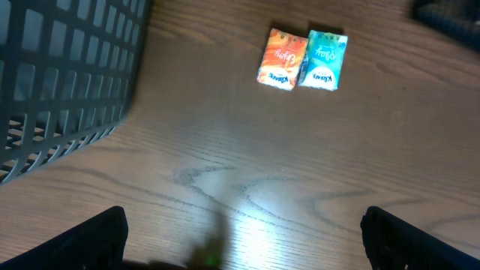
object width the green packet near (322, 62): 5 centimeters
the green packet near (322, 62) max extent: 7 centimeters
the orange packet near (286, 49) breadth: 5 centimeters
Distance (the orange packet near (286, 49), the green packet near (322, 62)): 5 centimeters
the orange packet near (286, 49) observed depth: 33 centimeters
